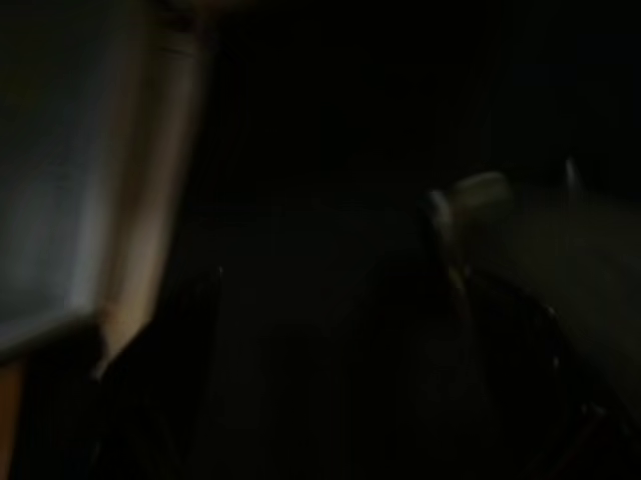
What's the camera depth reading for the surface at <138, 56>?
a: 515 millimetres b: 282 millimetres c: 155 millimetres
a

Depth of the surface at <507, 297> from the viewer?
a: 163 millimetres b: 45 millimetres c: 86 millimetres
c

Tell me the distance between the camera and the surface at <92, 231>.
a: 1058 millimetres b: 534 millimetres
b

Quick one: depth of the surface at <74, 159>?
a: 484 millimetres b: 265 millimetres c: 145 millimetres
a

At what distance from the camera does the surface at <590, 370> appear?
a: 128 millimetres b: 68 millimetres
b

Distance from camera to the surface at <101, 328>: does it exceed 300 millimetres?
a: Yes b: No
a

